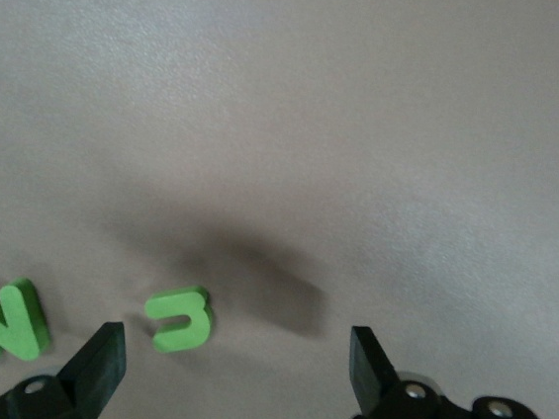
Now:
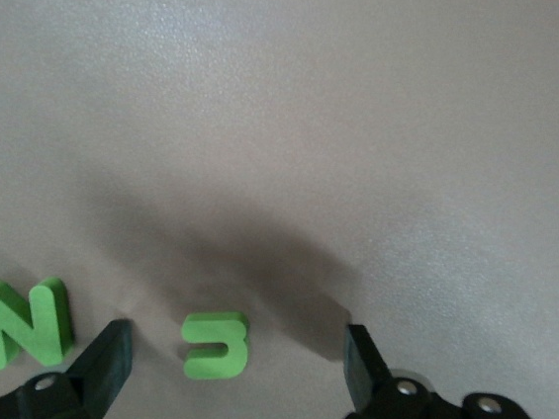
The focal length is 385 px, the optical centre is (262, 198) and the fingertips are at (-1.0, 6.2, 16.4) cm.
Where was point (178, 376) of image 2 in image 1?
[146, 351]
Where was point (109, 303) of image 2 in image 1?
[76, 295]
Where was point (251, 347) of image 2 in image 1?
[214, 317]
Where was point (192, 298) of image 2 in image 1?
[155, 281]
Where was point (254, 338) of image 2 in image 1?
[216, 308]
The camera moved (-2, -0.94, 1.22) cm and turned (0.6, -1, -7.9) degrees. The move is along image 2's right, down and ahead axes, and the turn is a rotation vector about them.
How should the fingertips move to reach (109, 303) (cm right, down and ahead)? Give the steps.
Match in image 1: (76, 295)
Lens distortion: small
With the camera's turn undone = (76, 295) rotated by (-0.6, 1, 7.9) degrees = (72, 273)
Disparity in x = 72 − 109 = -37 px
Pixels from centre = 72 − 262 = -190 px
Depth = (focal length × move right − pixels from centre × move ahead) / disparity = (385 × (-2) − (-190) × 1.22) / (-37) = (-770 − (-231.8)) / (-37) = -538.2 / (-37) = 14.5 cm
Right of the camera = (x − centre x) × depth / focal length = (109 − 262) × 14.5 / 385 = -5.8 cm
Down from the camera = (y − centre y) × depth / focal length = (303 − 198) × 14.5 / 385 = 4.0 cm
Offset = (right, down, depth) − fingertips = (-5.8, 4.0, 14.5) − (-1.0, 6.2, 16.4) = (-4.8, -2.2, -1.9) cm
Between the fingers? no
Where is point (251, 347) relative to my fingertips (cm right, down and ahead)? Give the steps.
Match in image 1: (214, 317)
Lens distortion: small
With the camera's turn undone = (214, 317) rotated by (-0.6, 1, 7.9) degrees = (204, 314)
Disparity in x = 204 − 251 = -47 px
Pixels from centre = 204 − 262 = -58 px
Depth = (focal length × move right − pixels from centre × move ahead) / disparity = (385 × (-2) − (-58) × 1.22) / (-47) = (-770 − (-70.76)) / (-47) = -699.24 / (-47) = 14.9 cm
Right of the camera = (x − centre x) × depth / focal length = (251 − 262) × 14.9 / 385 = -0.4 cm
Down from the camera = (y − centre y) × depth / focal length = (347 − 198) × 14.9 / 385 = 5.8 cm
Offset = (right, down, depth) − fingertips = (-0.4, 5.8, 14.9) − (-1.0, 6.2, 16.4) = (0.6, -0.4, -1.5) cm
Between the fingers? yes
